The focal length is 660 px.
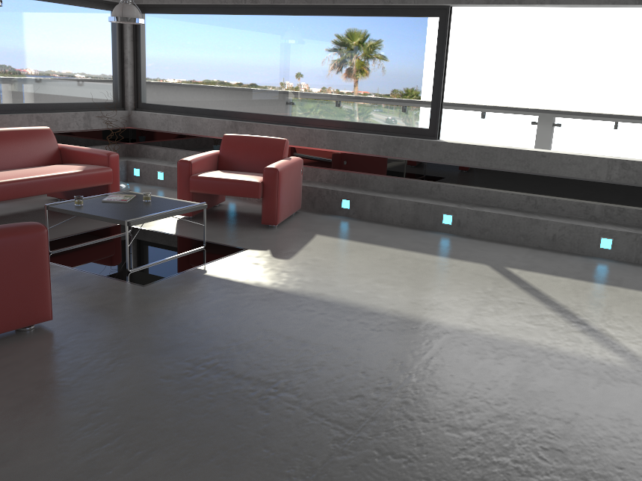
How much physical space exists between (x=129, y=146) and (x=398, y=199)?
4.49m

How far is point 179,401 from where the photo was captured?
3373 mm

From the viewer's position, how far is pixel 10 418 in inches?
123

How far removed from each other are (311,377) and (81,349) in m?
1.38

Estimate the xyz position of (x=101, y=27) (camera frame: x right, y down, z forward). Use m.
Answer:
(-3.06, -2.97, 9.28)

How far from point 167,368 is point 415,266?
2.91 meters

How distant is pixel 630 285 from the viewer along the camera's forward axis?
578cm

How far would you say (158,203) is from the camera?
6069 millimetres

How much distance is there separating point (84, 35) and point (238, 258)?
491 cm

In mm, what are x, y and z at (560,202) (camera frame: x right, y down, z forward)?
(2585, -408, 7153)

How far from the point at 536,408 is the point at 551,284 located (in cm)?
240

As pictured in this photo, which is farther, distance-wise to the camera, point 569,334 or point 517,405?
point 569,334

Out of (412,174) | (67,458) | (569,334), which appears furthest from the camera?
(412,174)

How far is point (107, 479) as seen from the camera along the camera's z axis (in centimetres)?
271

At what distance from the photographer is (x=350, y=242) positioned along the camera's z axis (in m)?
6.76

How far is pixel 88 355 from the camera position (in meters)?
3.84

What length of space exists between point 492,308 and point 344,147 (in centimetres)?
379

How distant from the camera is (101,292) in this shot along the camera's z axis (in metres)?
4.91

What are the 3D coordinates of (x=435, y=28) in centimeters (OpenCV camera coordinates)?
(131, -243, 762)

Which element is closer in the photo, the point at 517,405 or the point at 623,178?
the point at 517,405

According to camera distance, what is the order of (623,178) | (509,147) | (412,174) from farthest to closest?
(412,174) > (509,147) > (623,178)

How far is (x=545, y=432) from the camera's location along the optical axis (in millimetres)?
3255

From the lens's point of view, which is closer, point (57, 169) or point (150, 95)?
point (57, 169)
